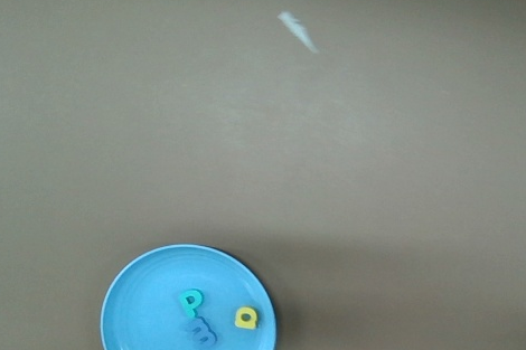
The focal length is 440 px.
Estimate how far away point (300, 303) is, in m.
0.512
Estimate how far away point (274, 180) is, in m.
0.492
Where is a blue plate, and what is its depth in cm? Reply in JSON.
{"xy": [137, 346], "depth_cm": 50.8}
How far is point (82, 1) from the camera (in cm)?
46.2
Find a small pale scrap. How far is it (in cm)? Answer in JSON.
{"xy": [299, 28], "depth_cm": 46.9}
